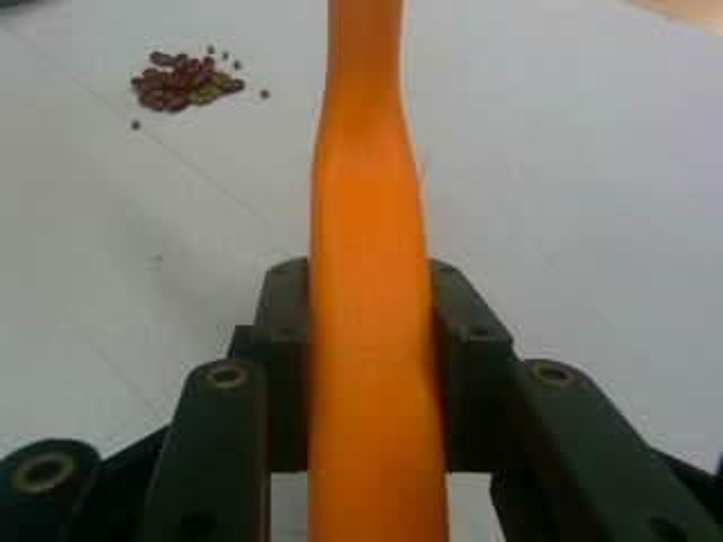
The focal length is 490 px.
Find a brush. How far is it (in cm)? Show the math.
Position in the image: (369, 247)
Edges: (308, 271), (428, 271)
Apparent size = 428 - 308 = 120 px
True size: about 2.2 cm
Distance from the camera = focal length * true size / apparent size = 490 * 2.2 / 120 = 9.0 cm
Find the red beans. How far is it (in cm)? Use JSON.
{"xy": [181, 80], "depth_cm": 28.6}
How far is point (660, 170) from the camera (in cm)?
25.1
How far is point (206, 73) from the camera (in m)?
0.288
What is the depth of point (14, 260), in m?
0.222
